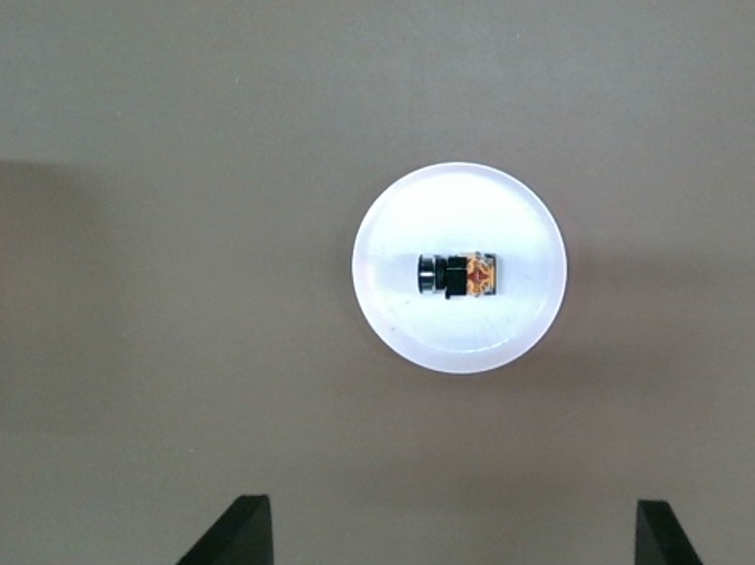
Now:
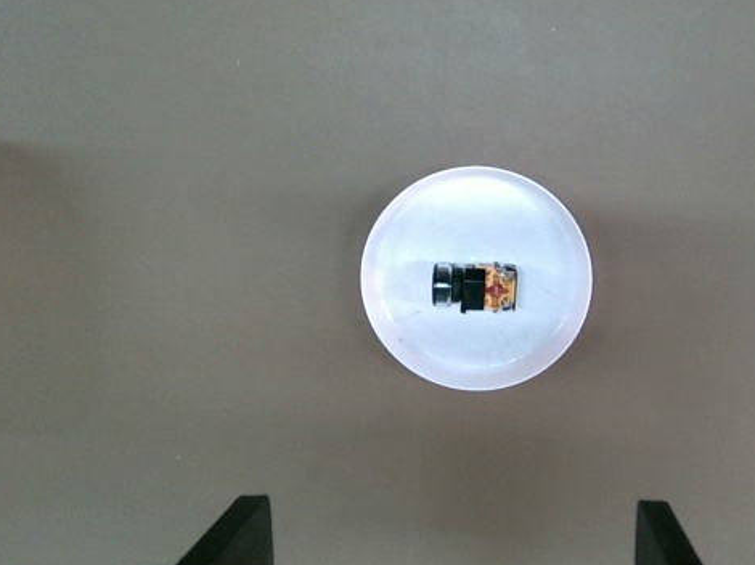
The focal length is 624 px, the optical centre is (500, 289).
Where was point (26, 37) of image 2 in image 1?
[50, 68]
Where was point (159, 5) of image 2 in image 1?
[166, 33]
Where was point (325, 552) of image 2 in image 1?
[329, 538]
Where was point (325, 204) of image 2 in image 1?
[318, 205]
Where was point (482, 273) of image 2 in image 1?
[463, 261]
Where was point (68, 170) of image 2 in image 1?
[87, 185]
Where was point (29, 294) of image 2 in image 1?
[53, 300]
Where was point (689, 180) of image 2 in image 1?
[652, 167]
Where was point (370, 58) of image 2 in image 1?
[354, 70]
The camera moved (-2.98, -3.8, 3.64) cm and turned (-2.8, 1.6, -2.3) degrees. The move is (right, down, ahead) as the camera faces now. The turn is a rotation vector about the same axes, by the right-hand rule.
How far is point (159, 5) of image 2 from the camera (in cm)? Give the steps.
In image 1: (166, 33)
Lens distortion: small
With the camera's turn undone = (166, 33) rotated by (2.8, -1.6, 2.3) degrees = (147, -22)
Disparity in y = -22 - 5 = -27 px
Pixels from centre = -22 - 289 = -311 px
Depth = (focal length * move down - pixels from centre * move ahead) / disparity = (624 * (-3.8) - (-311) * 3.64) / (-27) = (-2371.2 - (-1132.04)) / (-27) = -1239.16 / (-27) = 45.9 cm
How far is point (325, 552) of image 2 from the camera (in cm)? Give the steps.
In image 1: (329, 538)
Lens distortion: small
With the camera's turn undone = (329, 538) rotated by (2.8, -1.6, 2.3) degrees = (304, 498)
Disparity in y = 498 - 552 = -54 px
Pixels from centre = 498 - 289 = 209 px
Depth = (focal length * move down - pixels from centre * move ahead) / disparity = (624 * (-3.8) - 209 * 3.64) / (-54) = (-2371.2 - 760.76) / (-54) = -3131.96 / (-54) = 58.0 cm
